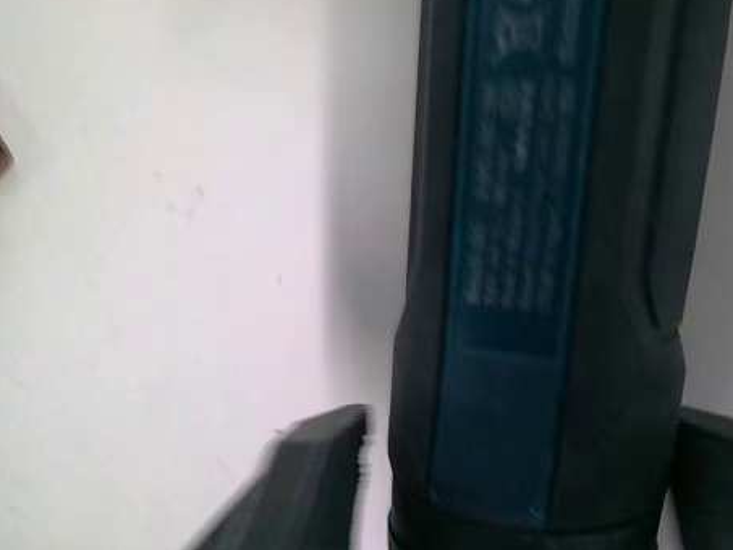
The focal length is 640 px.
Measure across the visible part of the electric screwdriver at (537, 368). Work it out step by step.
Real span ≈ 3.6 cm
Opposite edges: (395, 357), (681, 380)
Span in pixels = √((681 - 395)² + (380 - 357)²) = 287 px
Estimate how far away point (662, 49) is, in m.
0.063
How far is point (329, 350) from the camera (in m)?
0.118
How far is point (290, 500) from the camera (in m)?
0.072
